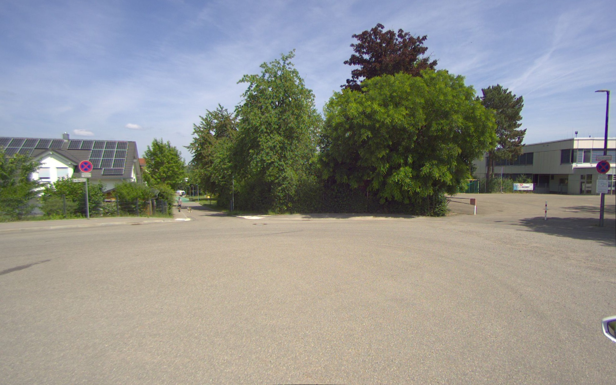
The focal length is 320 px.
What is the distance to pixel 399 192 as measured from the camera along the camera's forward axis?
68.8 ft

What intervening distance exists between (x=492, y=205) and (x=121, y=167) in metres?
33.9

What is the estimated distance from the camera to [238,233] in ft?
39.2

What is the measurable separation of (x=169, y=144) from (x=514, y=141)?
5731 centimetres

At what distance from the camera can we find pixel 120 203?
19363mm

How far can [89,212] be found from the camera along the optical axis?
57.0 ft

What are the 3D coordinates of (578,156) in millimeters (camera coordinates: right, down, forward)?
(40370, -5576, 47516)

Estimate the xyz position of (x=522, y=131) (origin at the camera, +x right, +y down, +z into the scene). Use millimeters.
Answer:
(35036, -10024, 52181)

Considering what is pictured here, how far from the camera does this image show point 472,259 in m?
7.51

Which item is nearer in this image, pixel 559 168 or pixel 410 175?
pixel 410 175

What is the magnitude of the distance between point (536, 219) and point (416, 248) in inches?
464

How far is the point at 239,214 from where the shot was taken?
77.7 ft

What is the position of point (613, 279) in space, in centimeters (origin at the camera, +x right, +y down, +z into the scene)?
(560, 150, 583)

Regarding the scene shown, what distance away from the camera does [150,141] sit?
2095 inches

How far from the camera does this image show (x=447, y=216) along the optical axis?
1896 cm

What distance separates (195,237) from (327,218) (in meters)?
9.26

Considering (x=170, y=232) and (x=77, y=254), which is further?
(x=170, y=232)

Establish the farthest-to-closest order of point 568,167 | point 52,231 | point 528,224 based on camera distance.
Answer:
point 568,167
point 528,224
point 52,231

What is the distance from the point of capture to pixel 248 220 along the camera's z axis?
58.5 feet

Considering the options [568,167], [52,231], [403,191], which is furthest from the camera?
[568,167]

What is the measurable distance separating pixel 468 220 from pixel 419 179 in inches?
158

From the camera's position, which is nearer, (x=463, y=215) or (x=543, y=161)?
(x=463, y=215)

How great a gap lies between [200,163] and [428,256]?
4408cm
